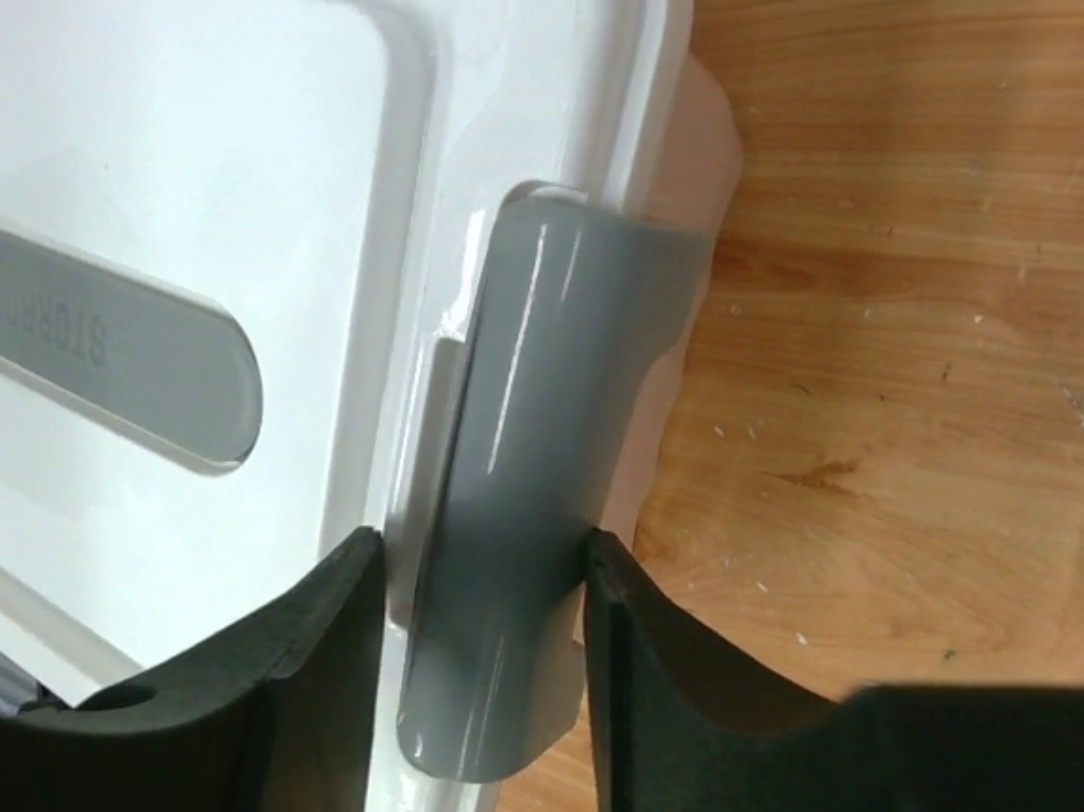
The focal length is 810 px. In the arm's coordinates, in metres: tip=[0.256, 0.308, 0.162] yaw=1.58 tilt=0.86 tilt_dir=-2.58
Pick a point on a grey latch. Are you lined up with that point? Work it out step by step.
Grey latch: pixel (591, 274)
Where the gripper would land, going straight down: (488, 553)
Error right in the picture ≈ 0.026 m
Error up in the picture ≈ 0.049 m
Picture right, in the arm's axes = (cos(yaw), sin(yaw)) = (cos(1.58), sin(1.58)) = (-0.009, 1.000)
Picture up, in the arm's axes = (-sin(yaw), cos(yaw)) = (-1.000, -0.009)
Move = error right × picture right + error up × picture up = 0.026 × (-0.009, 1.000) + 0.049 × (-1.000, -0.009) = (-0.049, 0.026) m
New position = tip + move = (0.256, 0.308) + (-0.049, 0.026) = (0.207, 0.334) m
Length of the move = √((-0.049)² + 0.026²) = 0.055 m
Lined up (within 0.02 m)? 0.055 ≥ 0.02, so no
